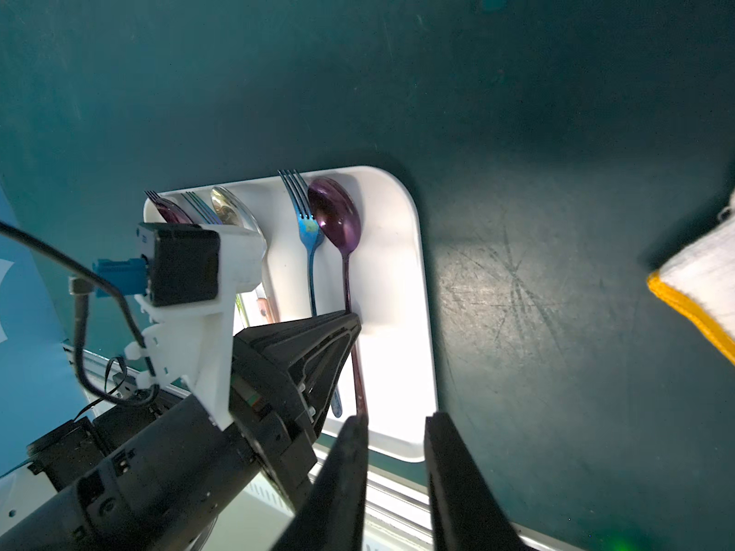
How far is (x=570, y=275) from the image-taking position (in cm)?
16.3

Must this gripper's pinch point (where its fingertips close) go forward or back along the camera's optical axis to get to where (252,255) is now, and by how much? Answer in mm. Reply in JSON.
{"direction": "forward", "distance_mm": 62}

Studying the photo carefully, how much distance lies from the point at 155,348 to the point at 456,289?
16.6 centimetres

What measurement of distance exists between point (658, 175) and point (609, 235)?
0.102ft

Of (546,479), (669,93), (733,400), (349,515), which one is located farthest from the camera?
(546,479)

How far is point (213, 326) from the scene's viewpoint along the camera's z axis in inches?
6.26

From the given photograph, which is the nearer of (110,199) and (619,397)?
(619,397)

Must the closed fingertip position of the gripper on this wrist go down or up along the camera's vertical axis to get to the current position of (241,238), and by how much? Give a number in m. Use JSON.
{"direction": "up", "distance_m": 0.065}

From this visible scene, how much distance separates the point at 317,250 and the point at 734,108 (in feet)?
0.769

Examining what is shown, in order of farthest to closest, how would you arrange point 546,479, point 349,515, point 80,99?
point 80,99, point 546,479, point 349,515

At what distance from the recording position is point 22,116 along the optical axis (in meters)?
0.422

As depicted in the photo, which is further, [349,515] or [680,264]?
[680,264]

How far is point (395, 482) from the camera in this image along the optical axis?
286 mm

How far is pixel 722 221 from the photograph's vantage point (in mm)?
122

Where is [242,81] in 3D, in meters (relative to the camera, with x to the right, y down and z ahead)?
(-0.092, -0.135, 0.233)

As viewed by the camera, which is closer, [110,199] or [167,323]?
[167,323]

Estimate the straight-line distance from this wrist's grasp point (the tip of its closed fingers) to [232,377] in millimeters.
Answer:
111

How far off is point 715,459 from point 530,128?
7.58 inches

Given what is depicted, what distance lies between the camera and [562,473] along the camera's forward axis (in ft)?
0.661

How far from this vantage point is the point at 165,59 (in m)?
0.266

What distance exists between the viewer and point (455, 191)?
181mm

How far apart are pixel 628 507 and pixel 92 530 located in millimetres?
284

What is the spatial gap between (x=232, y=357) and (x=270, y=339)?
0.078ft

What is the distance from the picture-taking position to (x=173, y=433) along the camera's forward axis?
161mm

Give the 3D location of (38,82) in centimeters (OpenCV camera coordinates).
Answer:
(-37.6, -20.7, 37.7)

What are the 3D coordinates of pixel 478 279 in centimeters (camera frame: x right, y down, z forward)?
(7.1, 0.2, 19.0)

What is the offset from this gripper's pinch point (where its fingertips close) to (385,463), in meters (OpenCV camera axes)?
(0.006, 0.111, 0.190)
